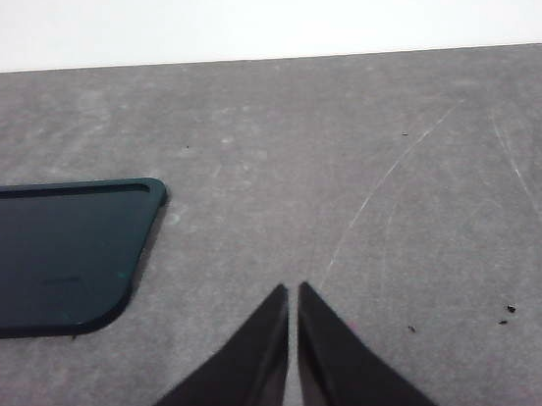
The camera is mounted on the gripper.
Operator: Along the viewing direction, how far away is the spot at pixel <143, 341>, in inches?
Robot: 10.3 inches.
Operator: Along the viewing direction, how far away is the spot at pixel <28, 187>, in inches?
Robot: 15.7 inches.
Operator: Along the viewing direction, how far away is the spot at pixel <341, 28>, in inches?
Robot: 25.8 inches.
